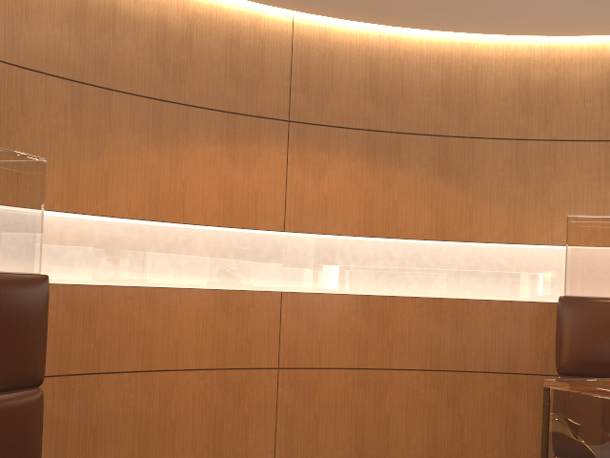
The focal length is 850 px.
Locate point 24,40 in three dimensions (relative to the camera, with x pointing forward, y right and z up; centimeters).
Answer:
(472, -149, 100)

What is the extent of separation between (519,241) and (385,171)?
3.54 ft

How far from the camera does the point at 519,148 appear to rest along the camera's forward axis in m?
5.96

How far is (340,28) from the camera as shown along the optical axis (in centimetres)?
593

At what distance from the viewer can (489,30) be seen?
19.2 feet

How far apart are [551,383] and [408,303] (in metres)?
3.26

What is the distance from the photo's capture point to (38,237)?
3.75 m

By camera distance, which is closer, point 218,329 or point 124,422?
point 124,422

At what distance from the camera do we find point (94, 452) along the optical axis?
498 cm

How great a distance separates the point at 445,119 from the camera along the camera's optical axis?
6009 millimetres

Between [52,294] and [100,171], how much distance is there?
2.52 feet

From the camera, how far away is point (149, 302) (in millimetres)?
5239

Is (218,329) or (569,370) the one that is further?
(218,329)

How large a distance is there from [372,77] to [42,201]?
2.88 m

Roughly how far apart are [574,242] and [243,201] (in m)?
2.13

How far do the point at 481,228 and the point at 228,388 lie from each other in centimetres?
209

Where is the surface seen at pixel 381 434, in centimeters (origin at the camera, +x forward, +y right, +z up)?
(582, 54, -144)

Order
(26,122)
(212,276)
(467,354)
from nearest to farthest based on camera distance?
(26,122)
(212,276)
(467,354)

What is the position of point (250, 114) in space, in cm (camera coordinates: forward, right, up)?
(566, -36, 75)

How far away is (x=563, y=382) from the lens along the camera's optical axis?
103 inches

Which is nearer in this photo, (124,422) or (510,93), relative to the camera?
(124,422)

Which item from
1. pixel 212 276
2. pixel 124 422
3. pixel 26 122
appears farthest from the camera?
pixel 212 276

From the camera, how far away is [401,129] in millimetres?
5975
